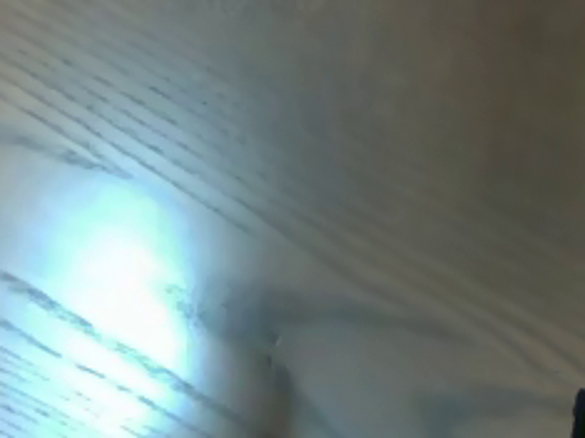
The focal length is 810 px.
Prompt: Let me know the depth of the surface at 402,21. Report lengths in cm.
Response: The surface at 402,21 sits about 30.6 centimetres away.

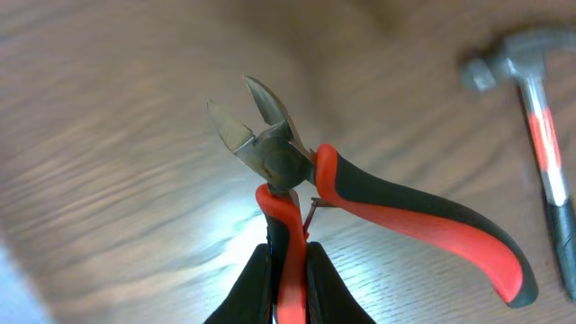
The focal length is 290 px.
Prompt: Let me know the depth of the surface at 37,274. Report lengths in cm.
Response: The surface at 37,274 sits about 21.8 centimetres away.

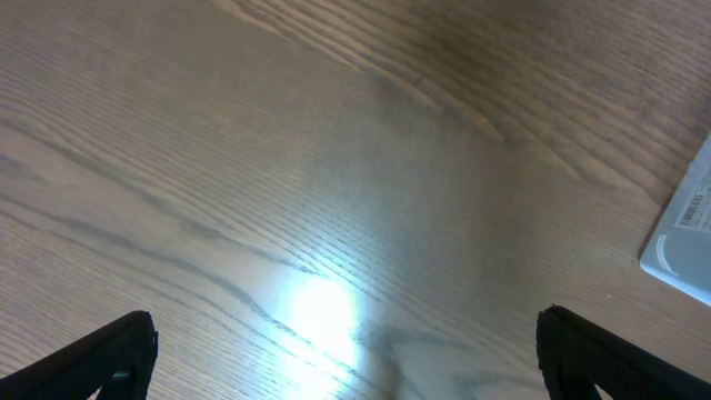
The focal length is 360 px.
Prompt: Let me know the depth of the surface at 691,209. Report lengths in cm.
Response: The surface at 691,209 sits about 27.9 centimetres away.

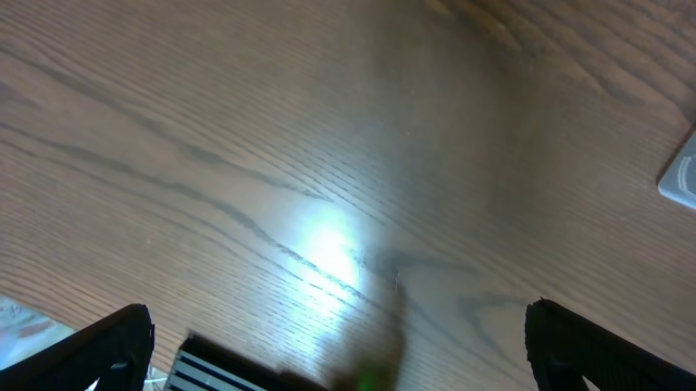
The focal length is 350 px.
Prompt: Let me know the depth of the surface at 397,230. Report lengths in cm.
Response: The surface at 397,230 sits about 32.3 centimetres away.

